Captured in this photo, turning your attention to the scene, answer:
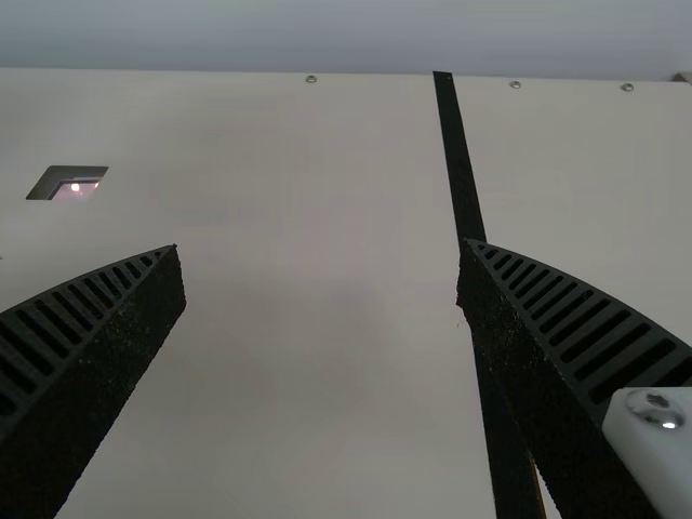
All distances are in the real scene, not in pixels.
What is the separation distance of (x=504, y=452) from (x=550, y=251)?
17.8 centimetres

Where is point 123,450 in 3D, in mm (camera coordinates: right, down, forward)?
(-139, 119, 261)

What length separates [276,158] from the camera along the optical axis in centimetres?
43.6

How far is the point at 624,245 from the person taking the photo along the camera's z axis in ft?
1.19

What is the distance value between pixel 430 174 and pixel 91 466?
357 mm

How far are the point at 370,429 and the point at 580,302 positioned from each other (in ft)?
0.69

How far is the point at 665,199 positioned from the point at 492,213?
171 mm

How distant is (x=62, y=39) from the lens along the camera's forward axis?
1.889 feet

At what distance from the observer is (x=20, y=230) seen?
1.232ft

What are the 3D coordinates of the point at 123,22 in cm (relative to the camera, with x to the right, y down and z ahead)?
(-29.5, -31.3, 55.5)

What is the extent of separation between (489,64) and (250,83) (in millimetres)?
318

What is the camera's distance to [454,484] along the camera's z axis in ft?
0.81

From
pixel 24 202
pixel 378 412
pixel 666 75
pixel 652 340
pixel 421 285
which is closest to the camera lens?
pixel 652 340

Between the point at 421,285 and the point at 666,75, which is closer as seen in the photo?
the point at 421,285

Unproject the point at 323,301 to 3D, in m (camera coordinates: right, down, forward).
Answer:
(-0.018, 0.032, 0.328)

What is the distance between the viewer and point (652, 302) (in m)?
0.33

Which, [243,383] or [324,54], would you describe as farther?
[324,54]

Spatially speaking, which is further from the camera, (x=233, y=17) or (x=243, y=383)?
(x=233, y=17)

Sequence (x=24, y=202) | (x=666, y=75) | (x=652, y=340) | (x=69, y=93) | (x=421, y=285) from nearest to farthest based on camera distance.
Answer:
(x=652, y=340) < (x=421, y=285) < (x=24, y=202) < (x=69, y=93) < (x=666, y=75)

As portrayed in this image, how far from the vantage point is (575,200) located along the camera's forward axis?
0.40m

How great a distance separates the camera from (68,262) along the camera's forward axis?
35.4cm

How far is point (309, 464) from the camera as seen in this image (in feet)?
0.84

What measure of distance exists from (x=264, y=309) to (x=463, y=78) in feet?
1.29
